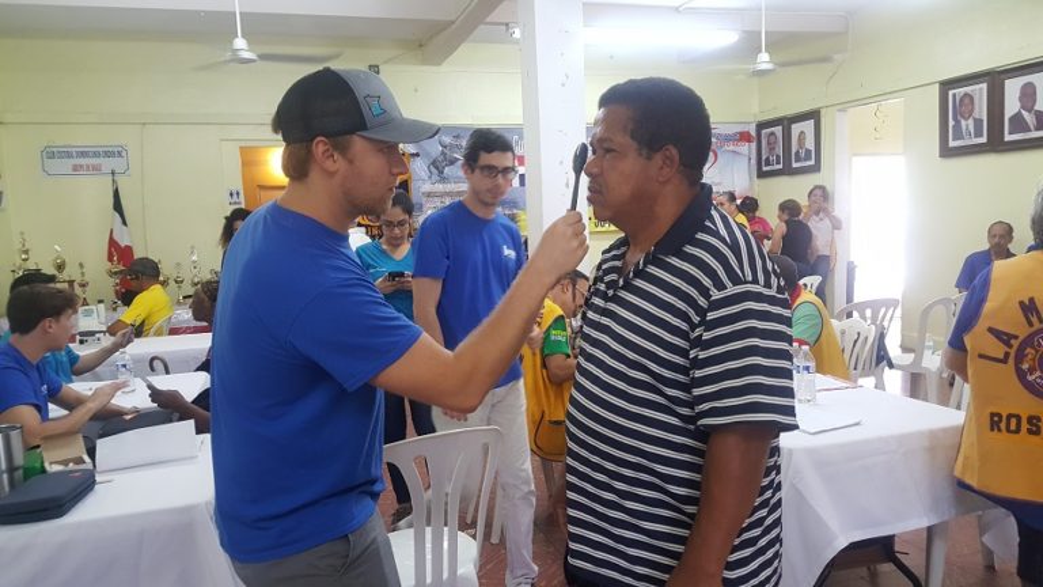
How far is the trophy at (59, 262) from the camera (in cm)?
660.5
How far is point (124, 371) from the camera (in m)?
3.547
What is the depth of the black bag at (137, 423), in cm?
291.6
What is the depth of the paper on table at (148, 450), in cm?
205.5
